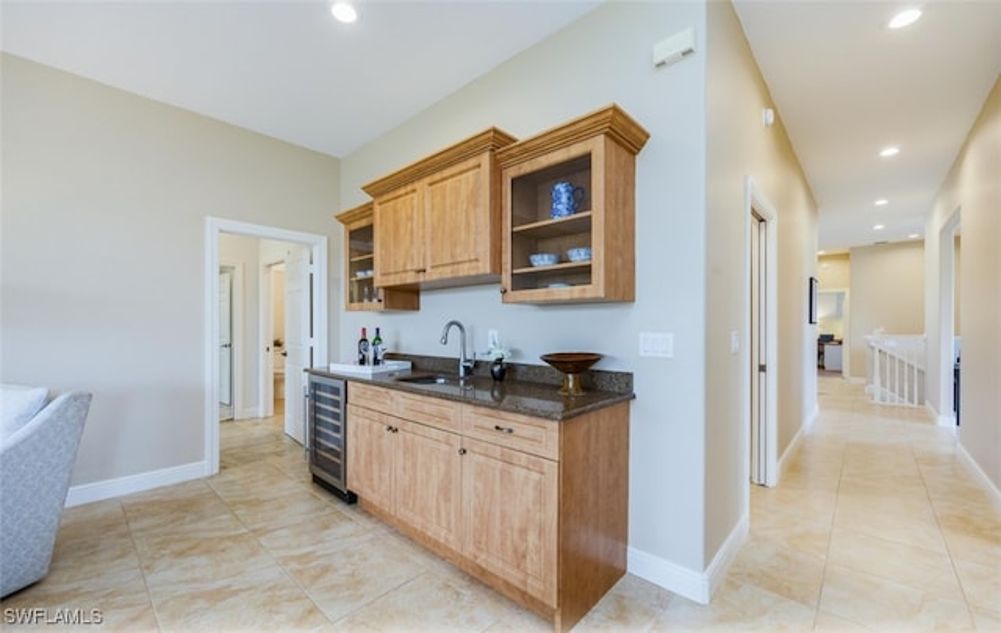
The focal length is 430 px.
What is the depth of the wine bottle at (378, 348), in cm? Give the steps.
Edges: (377, 327), (377, 365)
Physical size ≈ 29.6 cm
Size in pixels = 365 − 327 = 38 px
Depth = focal length × physical size ÷ size in pixels = 430 × 29.6 ÷ 38 = 334.9 cm
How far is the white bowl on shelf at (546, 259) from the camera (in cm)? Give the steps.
Edges: (529, 261), (559, 257)
Physical size ≈ 15.6 cm
Size in pixels = √((559 − 529)² + (261 − 257)²) = 30 px
Depth = focal length × physical size ÷ size in pixels = 430 × 15.6 ÷ 30 = 223.6 cm
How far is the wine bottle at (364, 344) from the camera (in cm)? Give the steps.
Edges: (363, 327), (363, 365)
Physical size ≈ 30.0 cm
Size in pixels = 365 − 327 = 38 px
Depth = focal length × physical size ÷ size in pixels = 430 × 30.0 ÷ 38 = 339.5 cm
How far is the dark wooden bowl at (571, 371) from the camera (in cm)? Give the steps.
Edges: (540, 357), (601, 357)
Physical size ≈ 29.2 cm
Size in pixels = 601 − 540 = 61 px
Depth = focal length × physical size ÷ size in pixels = 430 × 29.2 ÷ 61 = 205.8 cm
